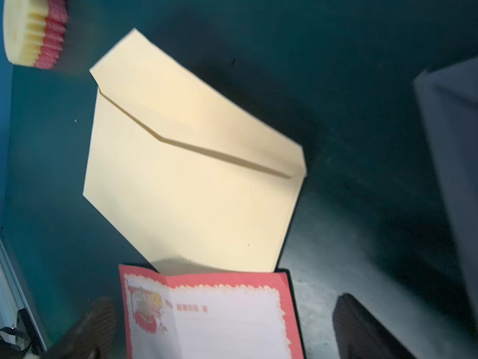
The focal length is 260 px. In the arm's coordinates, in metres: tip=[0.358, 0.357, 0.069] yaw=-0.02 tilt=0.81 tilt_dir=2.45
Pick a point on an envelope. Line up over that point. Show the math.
Envelope: at (195, 176)
Where the gripper would land: (283, 270)
Error right in the image ≈ -0.061 m
Error up in the image ≈ 0.045 m
Image right, in the arm's axes = (cos(yaw), sin(yaw)) = (cos(-0.02), sin(-0.02)) = (1.000, -0.020)
Image up, in the arm's axes = (-sin(yaw), cos(yaw)) = (0.020, 1.000)
Move = error right × image right + error up × image up = -0.061 × (1.000, -0.020) + 0.045 × (0.020, 1.000) = (-0.060, 0.046) m
Goal = tip + move = (0.358, 0.357) + (-0.060, 0.046) = (0.298, 0.403) m
Distance to move = √((-0.060)² + 0.046²) = 0.076 m
Lined up before moving (within 0.02 m)? 0.076 ≥ 0.02, so no
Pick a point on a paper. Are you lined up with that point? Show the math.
Paper: at (211, 327)
Where the gripper would land: (283, 270)
Error right in the image ≈ -0.051 m
Error up in the image ≈ -0.048 m
Image right, in the arm's axes = (cos(yaw), sin(yaw)) = (cos(-0.02), sin(-0.02)) = (1.000, -0.020)
Image up, in the arm's axes = (-sin(yaw), cos(yaw)) = (0.020, 1.000)
Move = error right × image right + error up × image up = -0.051 × (1.000, -0.020) + (-0.048) × (0.020, 1.000) = (-0.052, -0.047) m
Goal = tip + move = (0.358, 0.357) + (-0.052, -0.047) = (0.306, 0.310) m
Distance to move = √((-0.052)² + (-0.047)²) = 0.070 m
Lined up (within 0.02 m)? 0.070 ≥ 0.02, so no
